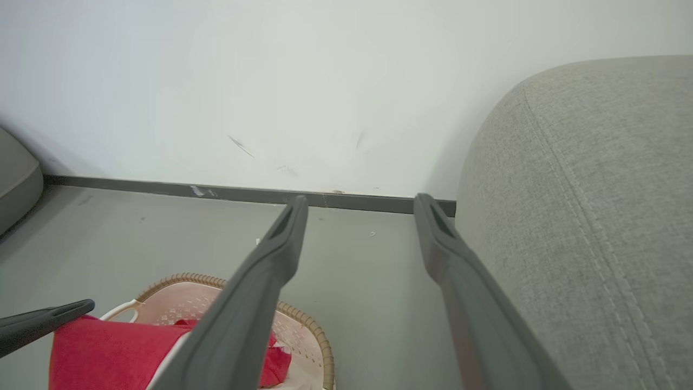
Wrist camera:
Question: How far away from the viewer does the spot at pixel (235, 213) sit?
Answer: 0.65 meters

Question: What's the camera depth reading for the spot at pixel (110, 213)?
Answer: 0.72 meters

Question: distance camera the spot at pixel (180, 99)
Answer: 0.49 meters

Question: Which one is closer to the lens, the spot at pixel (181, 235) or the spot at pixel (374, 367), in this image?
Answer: The spot at pixel (374, 367)

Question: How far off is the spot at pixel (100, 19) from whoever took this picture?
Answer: 0.41 meters

